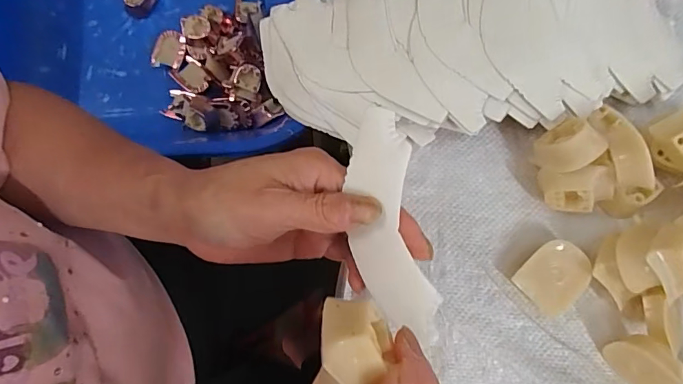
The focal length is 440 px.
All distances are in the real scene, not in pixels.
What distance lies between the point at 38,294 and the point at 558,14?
14.16 inches

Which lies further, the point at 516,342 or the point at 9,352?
the point at 516,342

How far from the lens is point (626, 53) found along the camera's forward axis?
314mm

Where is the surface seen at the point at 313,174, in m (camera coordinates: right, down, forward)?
(-0.014, -0.009, 0.224)

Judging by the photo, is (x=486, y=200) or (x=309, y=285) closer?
(x=486, y=200)

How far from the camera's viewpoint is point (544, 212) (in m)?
0.32

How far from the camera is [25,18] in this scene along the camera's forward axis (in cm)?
63.8

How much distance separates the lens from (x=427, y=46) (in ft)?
1.01

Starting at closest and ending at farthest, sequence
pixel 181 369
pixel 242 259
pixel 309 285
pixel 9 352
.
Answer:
pixel 9 352 → pixel 242 259 → pixel 181 369 → pixel 309 285

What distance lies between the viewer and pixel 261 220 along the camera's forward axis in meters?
0.21

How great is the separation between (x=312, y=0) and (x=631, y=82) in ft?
0.80

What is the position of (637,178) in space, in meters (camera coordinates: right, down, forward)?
(0.185, -0.008, 0.275)

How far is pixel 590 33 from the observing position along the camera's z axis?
1.008 feet

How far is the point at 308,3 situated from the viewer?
33.9 cm

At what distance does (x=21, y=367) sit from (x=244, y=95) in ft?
1.30

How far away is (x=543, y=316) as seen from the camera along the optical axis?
305mm

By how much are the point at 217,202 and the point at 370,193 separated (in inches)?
2.94

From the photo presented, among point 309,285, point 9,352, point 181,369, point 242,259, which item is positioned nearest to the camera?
point 9,352

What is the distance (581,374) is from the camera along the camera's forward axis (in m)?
0.29

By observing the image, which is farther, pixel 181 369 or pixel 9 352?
pixel 181 369

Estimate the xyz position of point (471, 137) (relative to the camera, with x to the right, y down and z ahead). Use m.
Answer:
(0.096, -0.040, 0.327)

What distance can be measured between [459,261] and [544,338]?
0.08 meters

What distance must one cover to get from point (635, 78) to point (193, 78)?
0.50 metres
